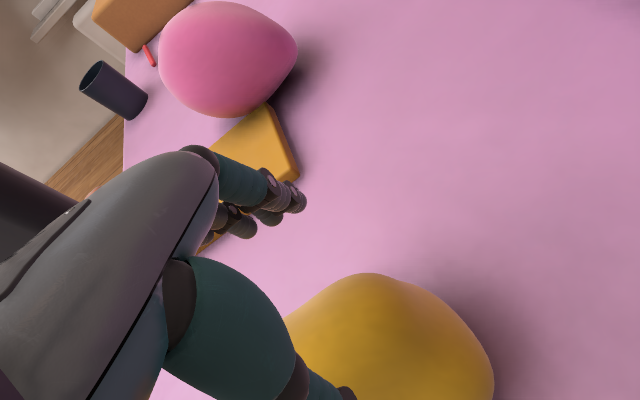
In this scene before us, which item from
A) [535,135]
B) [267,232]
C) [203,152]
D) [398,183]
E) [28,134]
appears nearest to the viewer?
[203,152]

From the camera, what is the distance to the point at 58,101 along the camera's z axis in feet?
9.732

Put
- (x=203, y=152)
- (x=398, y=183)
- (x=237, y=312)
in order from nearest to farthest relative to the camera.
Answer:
1. (x=237, y=312)
2. (x=203, y=152)
3. (x=398, y=183)

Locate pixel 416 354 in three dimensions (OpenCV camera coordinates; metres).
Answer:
(0.052, 0.084, 0.215)

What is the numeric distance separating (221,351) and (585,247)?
0.265 m

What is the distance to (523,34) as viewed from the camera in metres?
0.369

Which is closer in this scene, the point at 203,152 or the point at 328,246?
the point at 203,152

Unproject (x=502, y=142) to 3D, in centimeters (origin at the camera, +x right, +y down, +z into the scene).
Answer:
(15.4, -4.8, 33.3)

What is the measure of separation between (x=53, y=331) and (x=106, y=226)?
28 mm

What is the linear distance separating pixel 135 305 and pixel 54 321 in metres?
0.014

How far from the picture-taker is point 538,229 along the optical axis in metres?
0.288

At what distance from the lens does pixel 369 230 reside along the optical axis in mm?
369

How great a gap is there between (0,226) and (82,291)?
0.668m

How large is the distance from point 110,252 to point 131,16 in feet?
3.296

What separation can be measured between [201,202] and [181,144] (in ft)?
1.876

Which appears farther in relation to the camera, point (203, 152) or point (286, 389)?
point (203, 152)

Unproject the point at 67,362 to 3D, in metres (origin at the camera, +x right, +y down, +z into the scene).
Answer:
(-0.042, 0.027, 0.066)

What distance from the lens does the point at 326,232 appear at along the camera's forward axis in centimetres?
39.6

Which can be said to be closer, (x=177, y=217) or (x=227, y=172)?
(x=177, y=217)

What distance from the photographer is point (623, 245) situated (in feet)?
0.836

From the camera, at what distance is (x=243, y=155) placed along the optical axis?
49.6 centimetres

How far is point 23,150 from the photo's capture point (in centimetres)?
314.8

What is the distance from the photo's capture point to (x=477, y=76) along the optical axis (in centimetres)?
37.7
